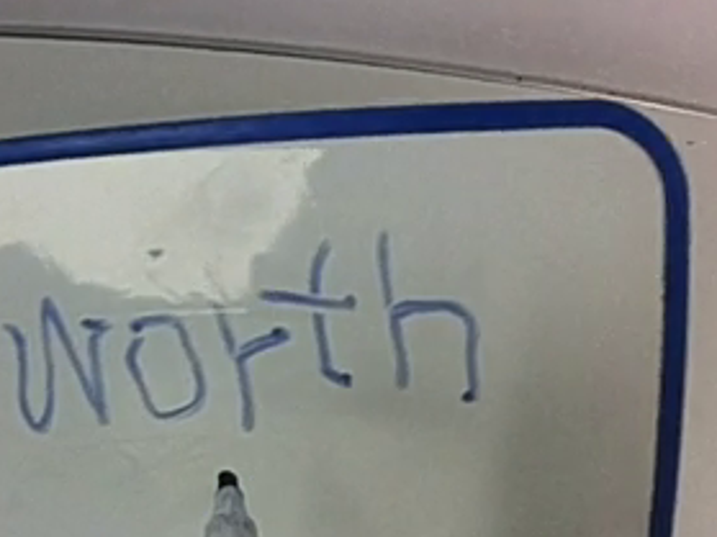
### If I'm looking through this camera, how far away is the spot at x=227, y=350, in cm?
Maybe 18.1 cm.

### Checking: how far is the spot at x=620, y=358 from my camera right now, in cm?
Somewhere near 18.1 cm.

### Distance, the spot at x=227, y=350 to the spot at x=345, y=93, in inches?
I'd say 15.7 in.

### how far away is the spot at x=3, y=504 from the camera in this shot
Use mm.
It's roughly 188 mm from the lens.

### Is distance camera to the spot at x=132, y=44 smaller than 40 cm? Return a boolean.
false

